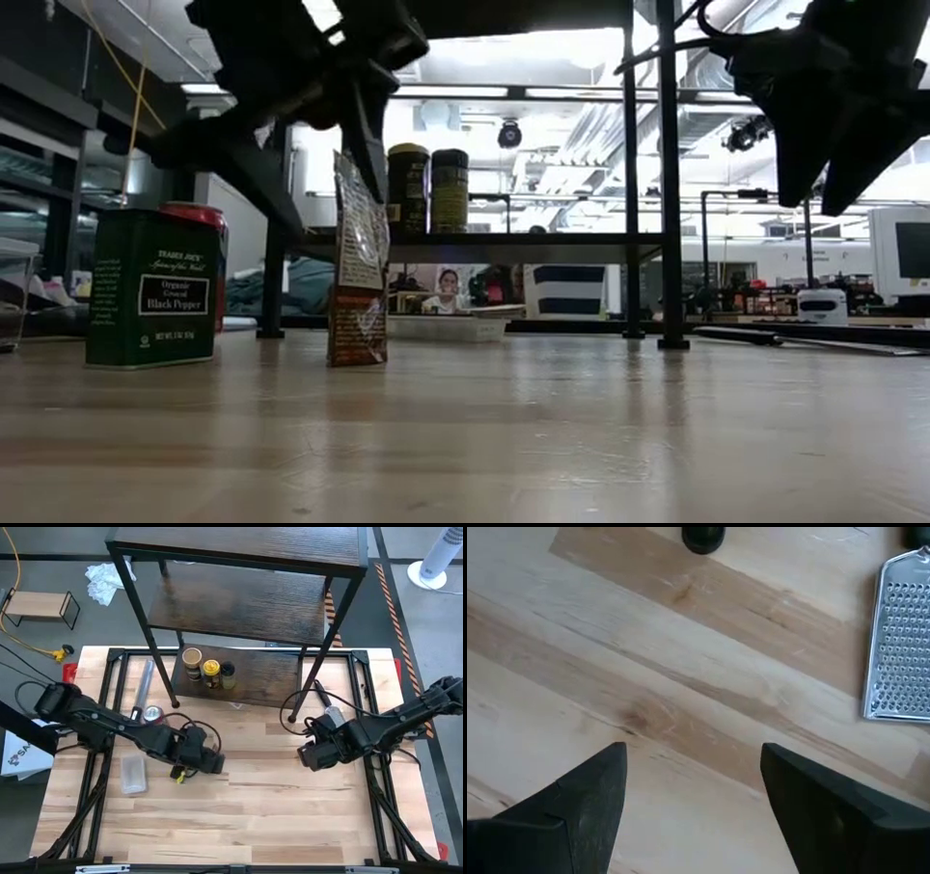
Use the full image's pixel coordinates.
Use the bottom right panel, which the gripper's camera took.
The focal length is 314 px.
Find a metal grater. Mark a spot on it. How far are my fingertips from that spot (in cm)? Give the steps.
Where the fingertips would meet: at (697, 755), depth ≈ 10.9 cm
Metal grater: at (911, 638), depth ≈ 21.1 cm
Forward = object depth - fingertip depth = 21.1 - 10.9 = 10.2 cm
Right of the fingertips ≈ 15.6 cm
Down from the fingertips ≈ -6.2 cm
Straight-line distance = √(forward² + right² + down²) = √(10.2² + 15.6² + (-6.2)²) = 19.6 cm
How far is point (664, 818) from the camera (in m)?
0.22
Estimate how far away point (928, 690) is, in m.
0.21
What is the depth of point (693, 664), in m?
0.22
